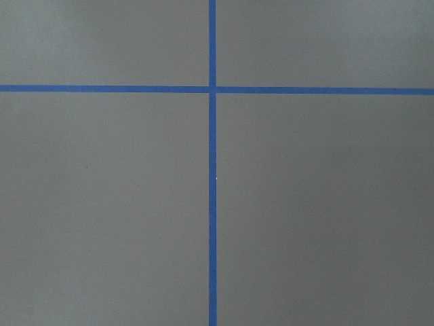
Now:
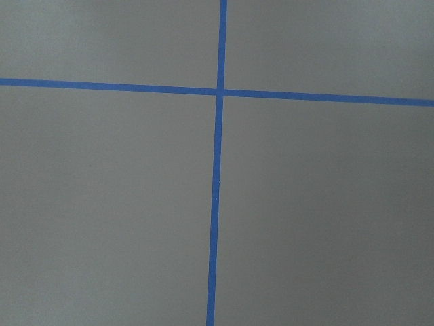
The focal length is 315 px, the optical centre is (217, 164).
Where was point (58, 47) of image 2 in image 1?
[52, 53]
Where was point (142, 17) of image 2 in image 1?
[133, 21]
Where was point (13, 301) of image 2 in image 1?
[13, 307]
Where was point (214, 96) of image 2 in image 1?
[207, 94]
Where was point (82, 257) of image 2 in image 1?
[81, 258]
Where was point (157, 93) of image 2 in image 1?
[151, 93]
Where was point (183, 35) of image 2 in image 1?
[174, 36]
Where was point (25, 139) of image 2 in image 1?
[21, 144]
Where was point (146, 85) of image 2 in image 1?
[139, 86]
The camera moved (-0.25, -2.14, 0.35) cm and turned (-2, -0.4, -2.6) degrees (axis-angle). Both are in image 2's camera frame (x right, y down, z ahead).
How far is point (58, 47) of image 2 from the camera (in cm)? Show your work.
Match in image 1: (52, 53)
Lens distortion: small
With the camera's turn undone = (52, 53) rotated by (2, 0.4, 2.6) degrees = (58, 33)
Disparity in y = 33 − 47 = -14 px
Pixels from centre = 33 − 164 = -131 px
Depth = (focal length × move down − pixels from centre × move ahead) / disparity = (315 × (-2.14) − (-131) × 0.35) / (-14) = (-674.1 − (-45.85)) / (-14) = -628.25 / (-14) = 44.9 cm
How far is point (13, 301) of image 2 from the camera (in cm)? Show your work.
Match in image 1: (13, 307)
Lens distortion: small
With the camera's turn undone = (13, 307) rotated by (2, 0.4, 2.6) degrees = (13, 284)
Disparity in y = 284 − 301 = -17 px
Pixels from centre = 284 − 164 = 120 px
Depth = (focal length × move down − pixels from centre × move ahead) / disparity = (315 × (-2.14) − 120 × 0.35) / (-17) = (-674.1 − 42) / (-17) = -716.1 / (-17) = 42.1 cm
